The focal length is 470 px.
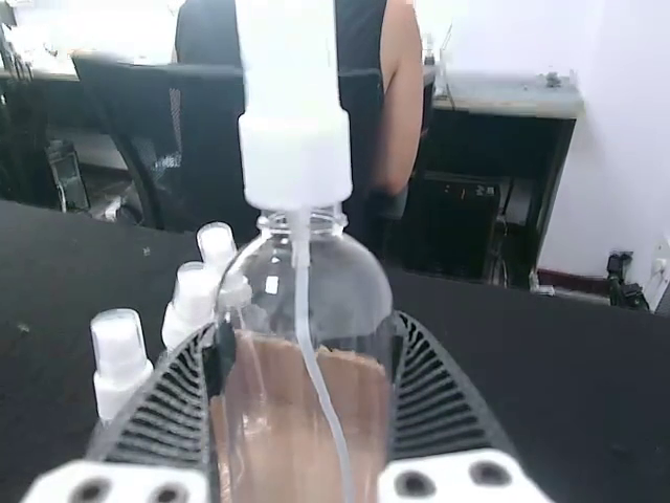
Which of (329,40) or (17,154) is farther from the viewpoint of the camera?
(17,154)

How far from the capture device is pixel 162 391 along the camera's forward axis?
10.0 cm

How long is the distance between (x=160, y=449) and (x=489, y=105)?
149.1 centimetres

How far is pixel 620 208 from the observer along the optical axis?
1372 mm

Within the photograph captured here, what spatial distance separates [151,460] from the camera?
83 millimetres

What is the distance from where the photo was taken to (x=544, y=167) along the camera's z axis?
1.458 m

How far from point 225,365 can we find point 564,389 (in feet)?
0.983

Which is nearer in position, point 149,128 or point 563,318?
point 563,318

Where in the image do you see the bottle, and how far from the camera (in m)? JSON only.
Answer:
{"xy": [304, 313], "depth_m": 0.107}

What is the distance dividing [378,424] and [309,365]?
24 millimetres

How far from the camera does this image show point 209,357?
0.113 m

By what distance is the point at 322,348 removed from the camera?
10.8 cm

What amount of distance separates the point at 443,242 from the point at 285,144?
1440mm

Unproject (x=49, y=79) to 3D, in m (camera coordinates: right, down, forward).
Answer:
(-1.034, -0.629, 1.773)

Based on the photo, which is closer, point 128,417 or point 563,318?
point 128,417

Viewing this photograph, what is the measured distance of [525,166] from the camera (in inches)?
58.30

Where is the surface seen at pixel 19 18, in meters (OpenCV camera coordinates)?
(-1.276, -0.951, 1.958)

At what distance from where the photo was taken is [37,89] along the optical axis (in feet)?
5.914
